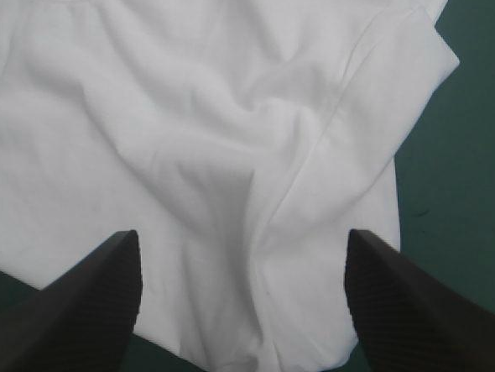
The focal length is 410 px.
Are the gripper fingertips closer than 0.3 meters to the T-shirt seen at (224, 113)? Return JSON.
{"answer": true}

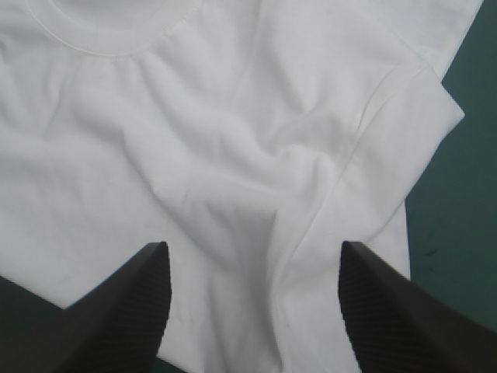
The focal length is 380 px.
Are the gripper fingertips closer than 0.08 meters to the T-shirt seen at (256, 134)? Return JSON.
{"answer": false}

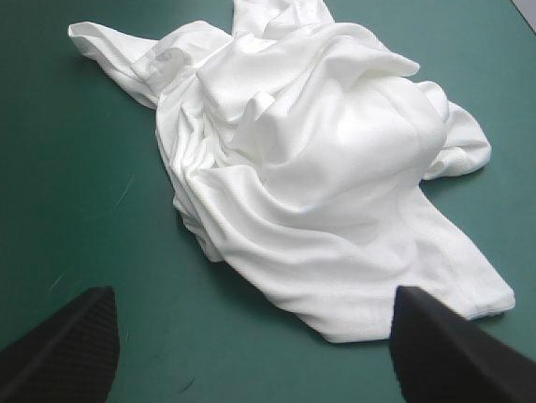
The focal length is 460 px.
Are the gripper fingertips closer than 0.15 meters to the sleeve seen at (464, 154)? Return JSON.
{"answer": false}

